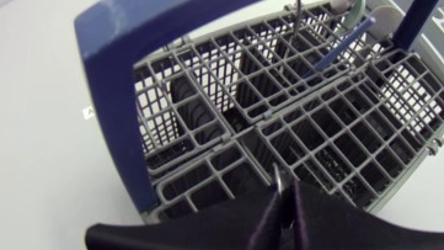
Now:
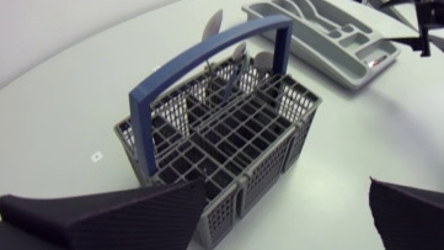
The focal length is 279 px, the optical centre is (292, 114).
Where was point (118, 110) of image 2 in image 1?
hidden
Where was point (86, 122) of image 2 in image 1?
hidden
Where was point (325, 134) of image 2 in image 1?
hidden
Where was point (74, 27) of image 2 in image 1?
out of view
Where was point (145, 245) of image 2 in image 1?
on the gripper
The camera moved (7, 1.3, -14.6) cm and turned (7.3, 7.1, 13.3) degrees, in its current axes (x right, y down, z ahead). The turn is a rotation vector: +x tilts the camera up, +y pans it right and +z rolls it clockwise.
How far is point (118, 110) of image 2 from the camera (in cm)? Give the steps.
In image 1: hidden, so can't triangulate
Depth by eye ≈ 42.7 cm
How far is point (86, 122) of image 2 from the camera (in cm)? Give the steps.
In image 1: hidden, so can't triangulate
Depth by eye ≈ 39.2 cm
